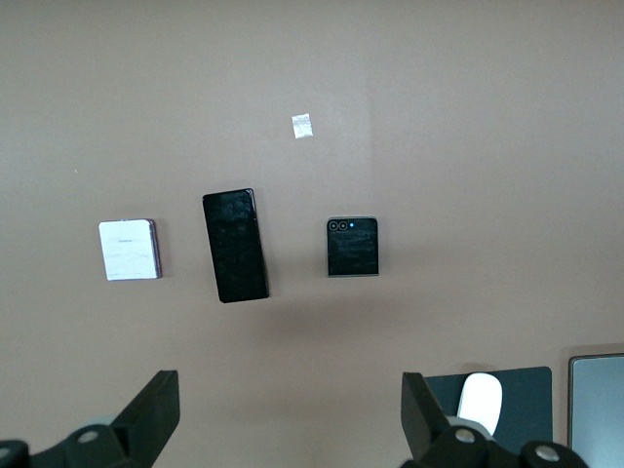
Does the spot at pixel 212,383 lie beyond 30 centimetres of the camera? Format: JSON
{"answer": true}
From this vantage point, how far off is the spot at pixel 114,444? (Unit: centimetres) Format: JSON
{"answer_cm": 10.1}
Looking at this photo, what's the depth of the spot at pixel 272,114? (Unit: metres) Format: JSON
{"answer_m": 0.509}
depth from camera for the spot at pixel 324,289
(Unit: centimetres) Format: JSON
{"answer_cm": 54.6}
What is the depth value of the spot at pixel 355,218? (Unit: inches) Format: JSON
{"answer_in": 20.7}
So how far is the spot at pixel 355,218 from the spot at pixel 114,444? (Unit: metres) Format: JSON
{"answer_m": 0.446}
